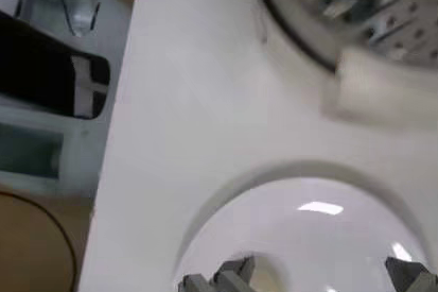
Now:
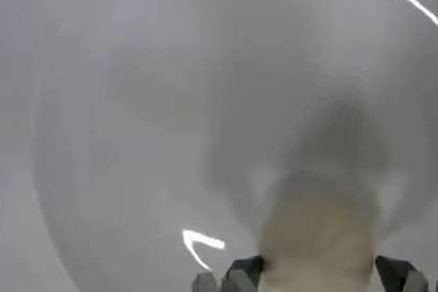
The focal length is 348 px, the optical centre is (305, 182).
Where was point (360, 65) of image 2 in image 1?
[348, 259]
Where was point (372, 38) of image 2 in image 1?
[356, 245]
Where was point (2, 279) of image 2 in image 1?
out of view
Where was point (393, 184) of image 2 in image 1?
out of view
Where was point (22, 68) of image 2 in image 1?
[159, 253]
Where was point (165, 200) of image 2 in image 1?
out of view
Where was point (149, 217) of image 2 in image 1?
out of view
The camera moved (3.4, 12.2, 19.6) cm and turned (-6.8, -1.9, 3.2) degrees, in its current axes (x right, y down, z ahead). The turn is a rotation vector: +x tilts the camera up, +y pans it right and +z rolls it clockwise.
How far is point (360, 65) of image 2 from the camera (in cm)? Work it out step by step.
Same point in image 1: (348, 259)
Lens distortion: small
Without the rotation = (348, 259) rotated by (6.8, 1.9, -3.2) degrees = (362, 214)
Disparity in y = 214 − 65 = 149 px
Pixels from centre = 214 − 182 = 32 px
Depth = (focal length × move down − pixels from centre × move ahead) ÷ disparity = (348 × 12.2 − 32 × 19.6) ÷ 149 = (4245.6 − 627.2) ÷ 149 = 3618.4 ÷ 149 = 24.3 cm
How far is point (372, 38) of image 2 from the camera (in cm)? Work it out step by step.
Same point in image 1: (356, 245)
Lens distortion: small
Without the rotation = (356, 245) rotated by (6.8, 1.9, -3.2) degrees = (369, 200)
Disparity in y = 200 − 38 = 162 px
Pixels from centre = 200 − 182 = 18 px
Depth = (focal length × move down − pixels from centre × move ahead) ÷ disparity = (348 × 12.2 − 18 × 19.6) ÷ 162 = (4245.6 − 352.8) ÷ 162 = 3892.8 ÷ 162 = 24.0 cm
